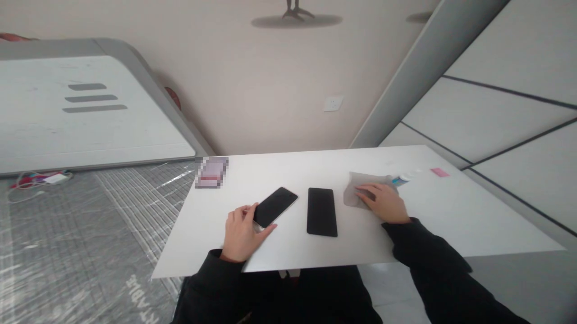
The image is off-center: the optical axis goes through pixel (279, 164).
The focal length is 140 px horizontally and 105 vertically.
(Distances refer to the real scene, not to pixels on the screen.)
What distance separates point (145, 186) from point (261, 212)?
65.6 centimetres

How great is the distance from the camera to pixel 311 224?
363 mm

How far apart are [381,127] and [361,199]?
63.6 centimetres

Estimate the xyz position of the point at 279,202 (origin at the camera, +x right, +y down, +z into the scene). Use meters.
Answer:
(0.000, 0.146, 0.412)

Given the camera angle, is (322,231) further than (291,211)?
No

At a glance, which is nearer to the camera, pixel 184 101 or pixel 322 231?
pixel 322 231

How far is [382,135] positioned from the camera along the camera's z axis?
79.2 centimetres

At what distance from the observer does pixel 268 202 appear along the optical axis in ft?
1.351

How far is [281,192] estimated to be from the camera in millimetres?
428

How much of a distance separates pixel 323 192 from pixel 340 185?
0.072 meters

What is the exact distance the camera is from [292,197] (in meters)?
0.421

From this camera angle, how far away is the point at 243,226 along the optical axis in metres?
0.326

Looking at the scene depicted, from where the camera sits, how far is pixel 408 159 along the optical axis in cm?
52.0

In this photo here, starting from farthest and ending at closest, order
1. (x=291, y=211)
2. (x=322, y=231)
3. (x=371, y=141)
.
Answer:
1. (x=371, y=141)
2. (x=291, y=211)
3. (x=322, y=231)

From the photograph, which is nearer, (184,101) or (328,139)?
(184,101)

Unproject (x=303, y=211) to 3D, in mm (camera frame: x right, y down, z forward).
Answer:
(64, 171, 388)

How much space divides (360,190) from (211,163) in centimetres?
52.1

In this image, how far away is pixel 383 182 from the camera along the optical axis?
444mm

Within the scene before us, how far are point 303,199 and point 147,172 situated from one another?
835mm

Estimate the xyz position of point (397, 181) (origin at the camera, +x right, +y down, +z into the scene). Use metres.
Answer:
(0.339, 0.064, 0.412)

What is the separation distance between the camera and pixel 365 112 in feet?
2.689

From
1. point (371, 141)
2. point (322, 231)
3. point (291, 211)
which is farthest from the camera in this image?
point (371, 141)

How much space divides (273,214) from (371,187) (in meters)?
0.289
